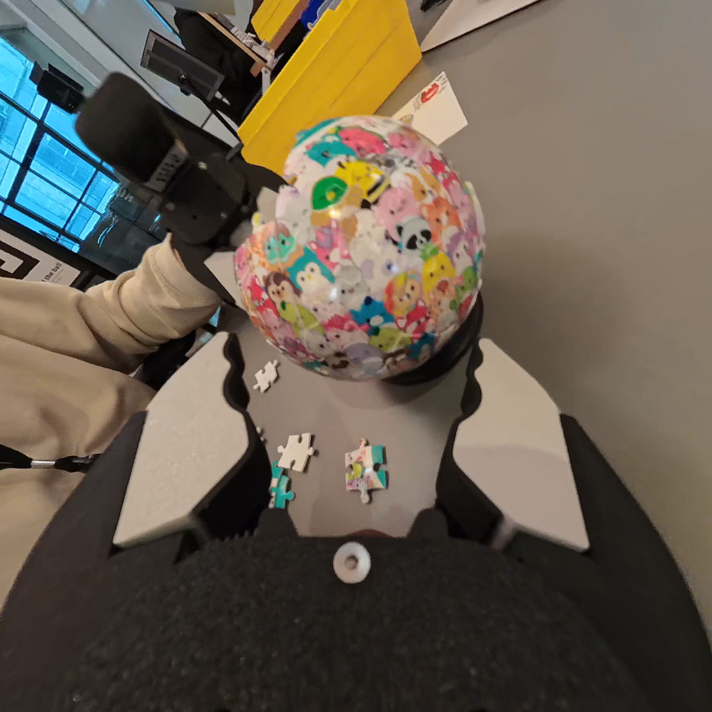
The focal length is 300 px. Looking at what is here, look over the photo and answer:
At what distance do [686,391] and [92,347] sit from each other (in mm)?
585

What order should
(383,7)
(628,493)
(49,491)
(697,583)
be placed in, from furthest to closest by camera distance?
(383,7) → (49,491) → (697,583) → (628,493)

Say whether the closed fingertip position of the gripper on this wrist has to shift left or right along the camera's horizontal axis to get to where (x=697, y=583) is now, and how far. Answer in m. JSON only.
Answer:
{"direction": "right", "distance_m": 0.107}

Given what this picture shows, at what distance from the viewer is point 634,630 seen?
0.149ft

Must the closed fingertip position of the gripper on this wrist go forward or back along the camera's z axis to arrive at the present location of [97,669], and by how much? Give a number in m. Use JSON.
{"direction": "back", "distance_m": 0.104}

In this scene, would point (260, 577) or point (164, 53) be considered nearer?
point (260, 577)

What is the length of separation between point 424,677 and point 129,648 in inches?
1.55

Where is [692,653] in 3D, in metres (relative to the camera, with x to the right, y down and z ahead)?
(0.049, 0.043, 0.043)

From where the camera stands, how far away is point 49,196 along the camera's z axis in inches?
164.93

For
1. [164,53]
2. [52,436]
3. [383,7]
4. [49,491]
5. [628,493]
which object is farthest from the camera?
[164,53]

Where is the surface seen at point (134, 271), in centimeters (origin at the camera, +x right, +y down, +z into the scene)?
(-30.4, -11.5, 40.9)

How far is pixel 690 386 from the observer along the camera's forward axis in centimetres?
11.3

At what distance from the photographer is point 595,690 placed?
0.038 meters

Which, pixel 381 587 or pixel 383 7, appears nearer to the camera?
pixel 381 587

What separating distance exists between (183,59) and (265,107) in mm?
1402

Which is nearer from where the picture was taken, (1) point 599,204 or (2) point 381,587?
(2) point 381,587

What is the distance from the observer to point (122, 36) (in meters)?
3.536

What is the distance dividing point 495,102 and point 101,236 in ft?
17.176

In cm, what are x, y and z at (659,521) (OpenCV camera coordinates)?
(10.5, 5.7, 10.4)

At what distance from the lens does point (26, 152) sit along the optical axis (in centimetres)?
388.3

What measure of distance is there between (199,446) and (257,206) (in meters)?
0.226

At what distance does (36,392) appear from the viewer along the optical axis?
1.146 ft

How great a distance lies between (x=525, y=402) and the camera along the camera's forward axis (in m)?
0.088

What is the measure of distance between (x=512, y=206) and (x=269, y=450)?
0.263 metres

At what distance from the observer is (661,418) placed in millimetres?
114

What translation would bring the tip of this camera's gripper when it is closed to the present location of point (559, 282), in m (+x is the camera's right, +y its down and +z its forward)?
(0.111, -0.029, 0.019)

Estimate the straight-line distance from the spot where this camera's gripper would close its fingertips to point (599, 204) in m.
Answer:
0.157
